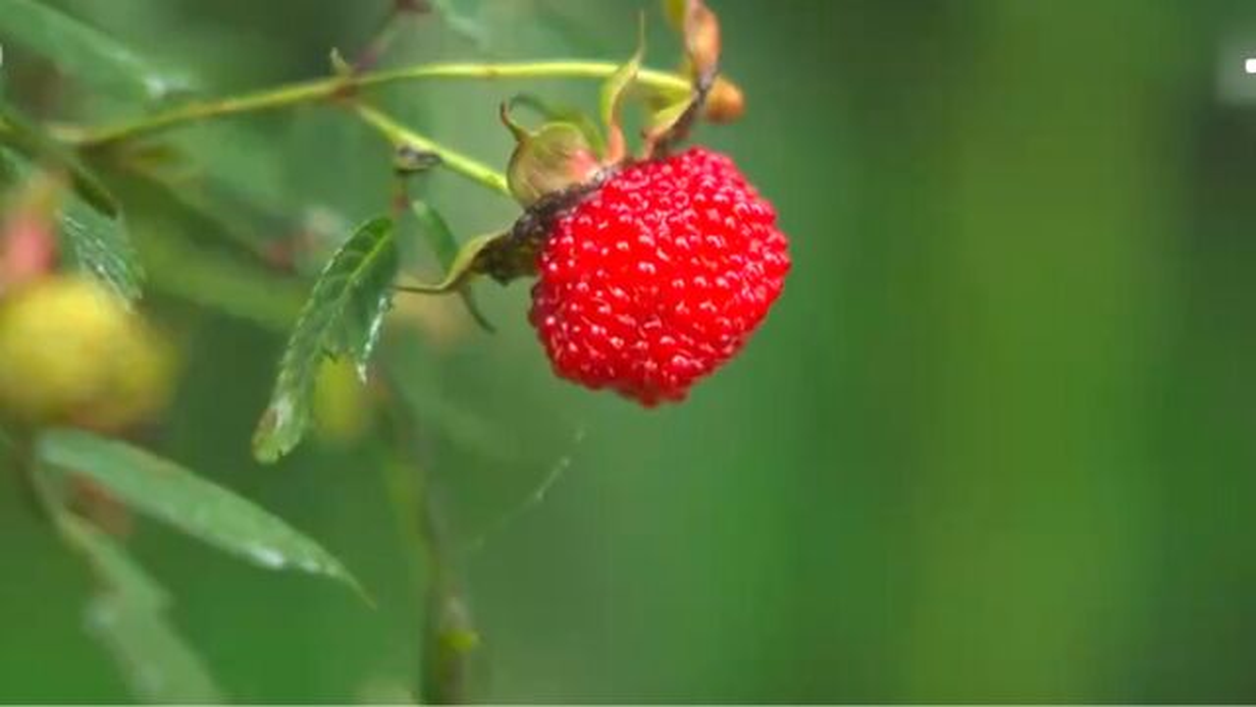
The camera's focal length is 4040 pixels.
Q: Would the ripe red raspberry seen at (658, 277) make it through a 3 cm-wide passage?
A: yes
